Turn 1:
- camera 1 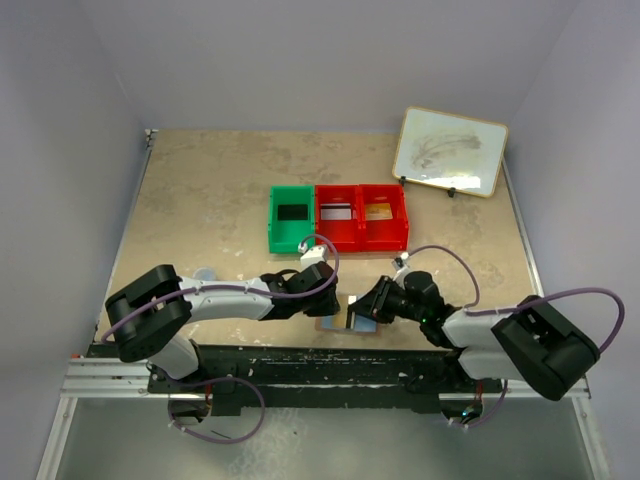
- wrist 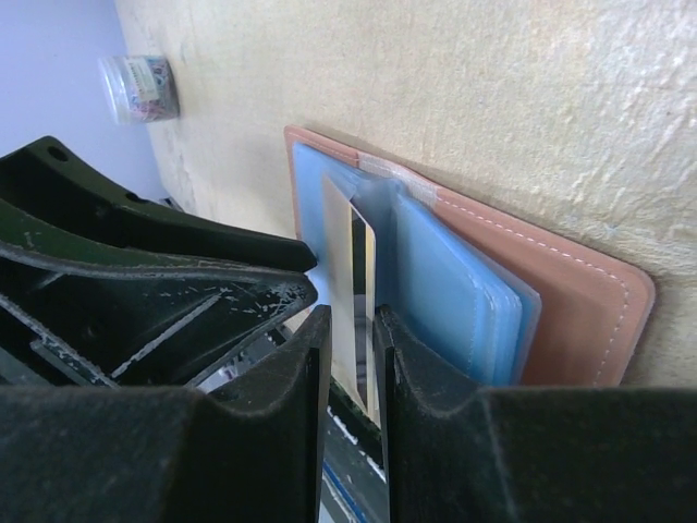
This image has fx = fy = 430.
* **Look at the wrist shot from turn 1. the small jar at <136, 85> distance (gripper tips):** 34.3 centimetres
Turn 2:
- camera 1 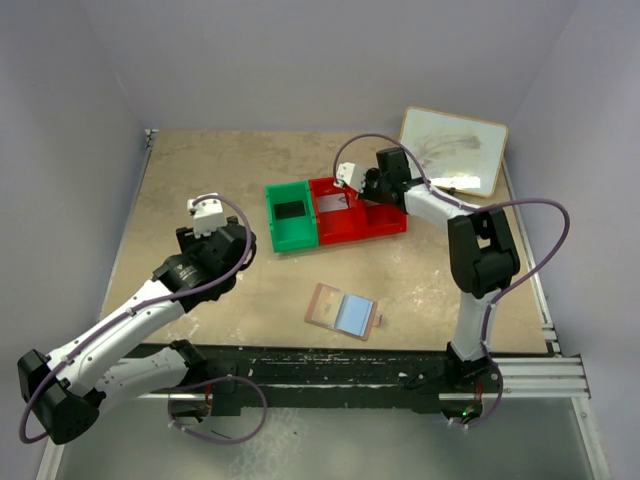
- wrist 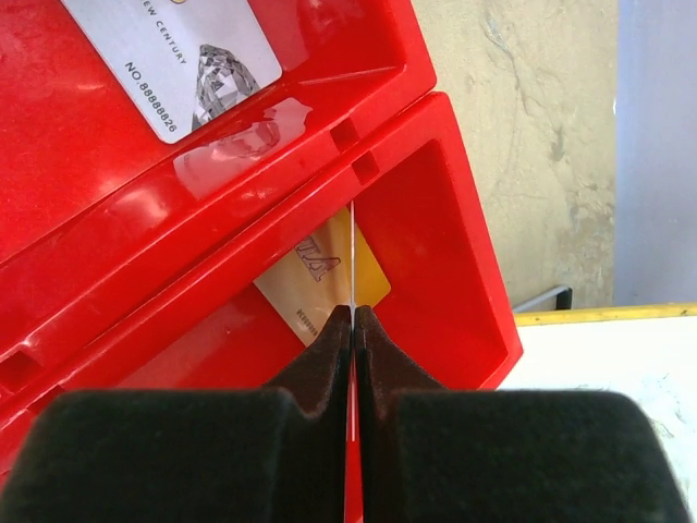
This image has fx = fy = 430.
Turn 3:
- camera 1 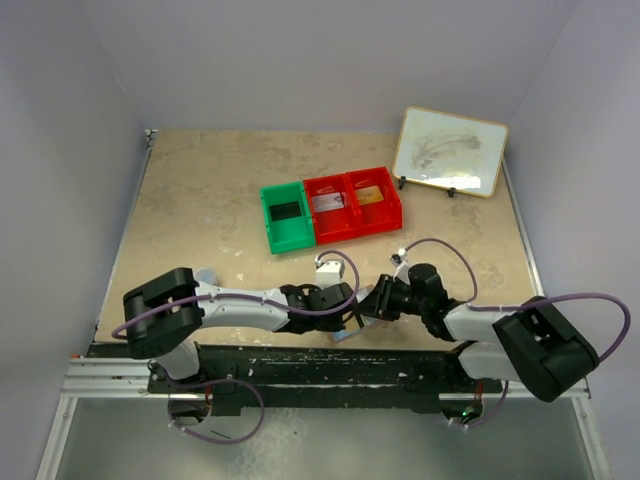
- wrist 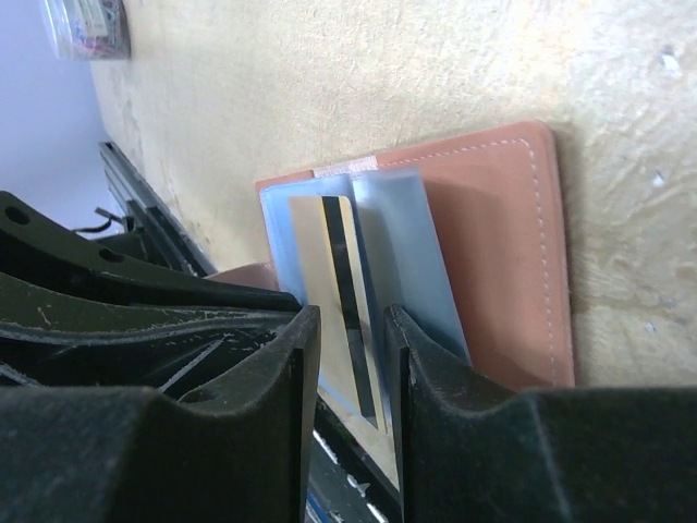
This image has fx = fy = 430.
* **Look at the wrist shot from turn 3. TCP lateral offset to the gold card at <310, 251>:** Left 1.6 centimetres
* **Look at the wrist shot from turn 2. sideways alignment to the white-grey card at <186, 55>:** Left 5.7 centimetres
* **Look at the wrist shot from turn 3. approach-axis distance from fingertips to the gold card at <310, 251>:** 2.8 centimetres
